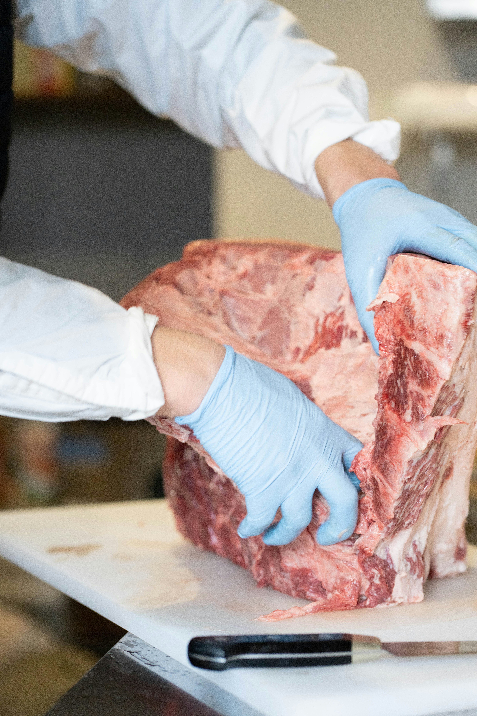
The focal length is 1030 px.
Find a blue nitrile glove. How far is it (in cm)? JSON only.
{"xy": [277, 452], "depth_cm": 78.8}
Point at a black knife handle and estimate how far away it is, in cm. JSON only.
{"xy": [270, 651], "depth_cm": 71.1}
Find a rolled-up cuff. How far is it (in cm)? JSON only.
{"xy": [355, 132], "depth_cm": 92.8}
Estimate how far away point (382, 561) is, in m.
0.822
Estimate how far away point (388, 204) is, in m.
0.842
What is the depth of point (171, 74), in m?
1.076
